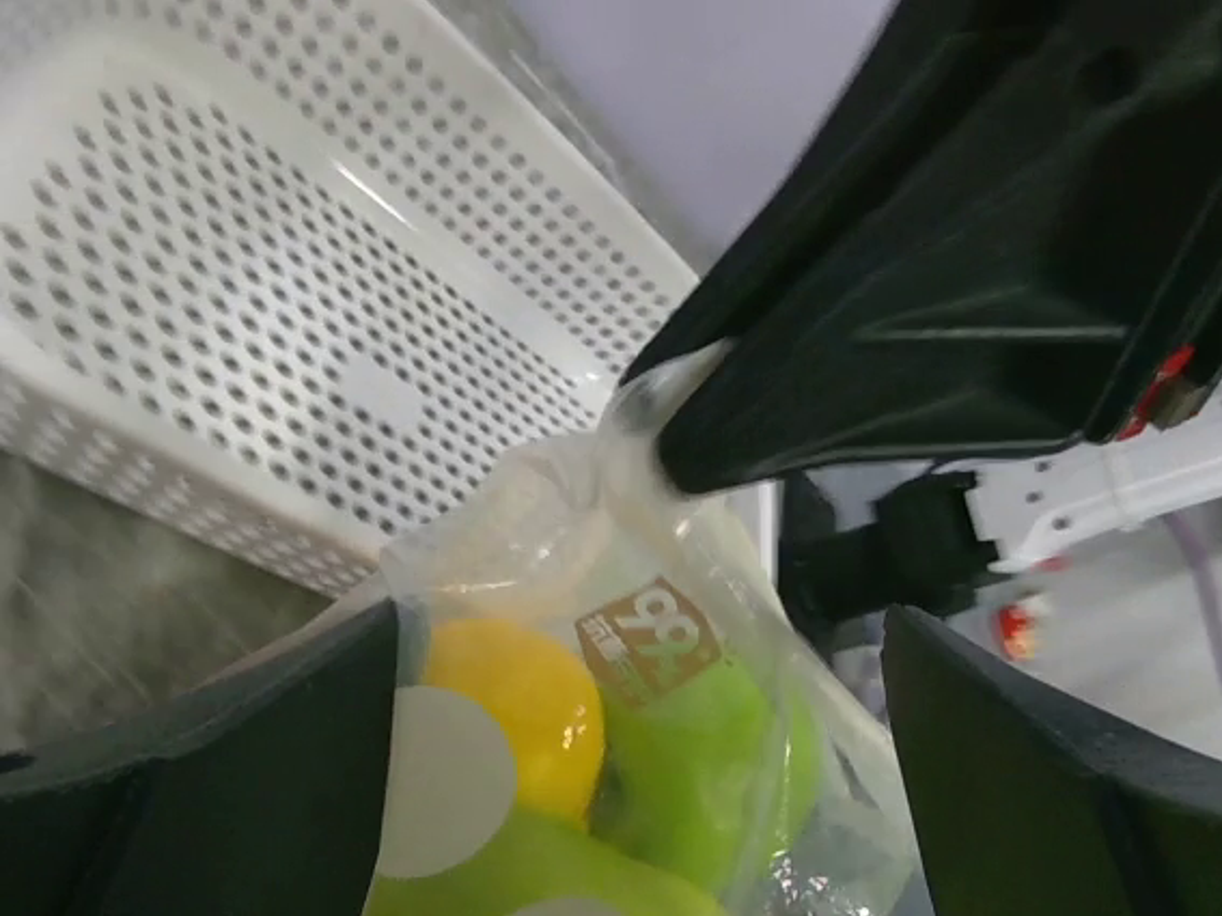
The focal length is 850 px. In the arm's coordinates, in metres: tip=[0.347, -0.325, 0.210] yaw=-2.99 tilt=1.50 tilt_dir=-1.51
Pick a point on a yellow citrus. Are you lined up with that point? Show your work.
Yellow citrus: at (501, 664)
Where the gripper would land if lowered straight down: (169, 799)
Error right in the picture: about -0.018 m (as if seen from straight overhead; perspective puts the point's pixel right of the landing spot)
Error up in the picture: about -0.009 m (as if seen from straight overhead; perspective puts the point's pixel above the landing spot)
Picture right, in the arm's axes = (cos(yaw), sin(yaw)) = (cos(-2.99), sin(-2.99)) = (-0.989, -0.151)
Picture up, in the arm's axes = (-sin(yaw), cos(yaw)) = (0.151, -0.989)
Move = error right * picture right + error up * picture up = -0.018 * (-0.989, -0.151) + (-0.009) * (0.151, -0.989) = (0.016, 0.012) m
New position = tip + move = (0.347, -0.325) + (0.016, 0.012) = (0.363, -0.313) m
Length of the move = sqrt(0.016^2 + 0.012^2) = 0.02000 m
Lined up (within 0.02 m)? 0.02000 >= 0.02, so no
